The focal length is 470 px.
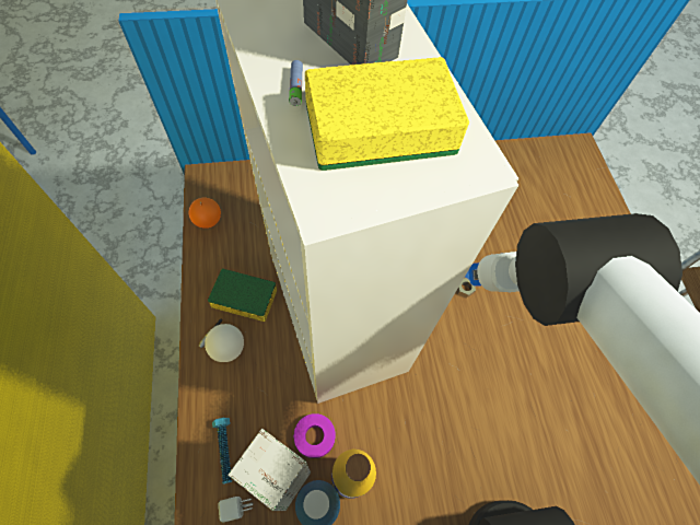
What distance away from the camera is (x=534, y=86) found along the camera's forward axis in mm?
989

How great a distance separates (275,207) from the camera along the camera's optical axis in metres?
0.56

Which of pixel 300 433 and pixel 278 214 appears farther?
pixel 300 433

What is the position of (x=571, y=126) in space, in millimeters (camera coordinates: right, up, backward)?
(527, 324, -1119)

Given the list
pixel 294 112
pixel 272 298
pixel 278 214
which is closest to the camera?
pixel 294 112

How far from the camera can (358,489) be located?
61.8 cm

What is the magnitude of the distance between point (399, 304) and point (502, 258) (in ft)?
0.55

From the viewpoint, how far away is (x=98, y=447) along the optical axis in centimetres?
123.4

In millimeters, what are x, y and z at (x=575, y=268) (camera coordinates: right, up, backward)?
(197, -5, -410)

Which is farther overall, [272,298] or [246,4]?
[272,298]

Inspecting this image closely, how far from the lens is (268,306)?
34.67 inches

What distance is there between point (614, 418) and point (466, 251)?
600 millimetres

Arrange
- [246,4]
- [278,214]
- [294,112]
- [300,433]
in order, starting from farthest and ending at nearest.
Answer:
1. [300,433]
2. [278,214]
3. [246,4]
4. [294,112]

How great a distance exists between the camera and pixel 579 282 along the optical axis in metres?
0.41

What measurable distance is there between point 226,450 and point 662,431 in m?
0.63

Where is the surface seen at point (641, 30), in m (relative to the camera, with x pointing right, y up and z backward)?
(0.556, 0.443, -0.897)

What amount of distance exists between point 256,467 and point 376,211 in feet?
1.33

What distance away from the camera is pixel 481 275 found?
62.5 centimetres

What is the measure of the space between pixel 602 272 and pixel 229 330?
0.60m

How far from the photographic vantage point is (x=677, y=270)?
41.9cm

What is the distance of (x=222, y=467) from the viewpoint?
0.75 metres

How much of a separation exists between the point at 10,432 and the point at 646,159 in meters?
2.65

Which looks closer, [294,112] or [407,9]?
[294,112]
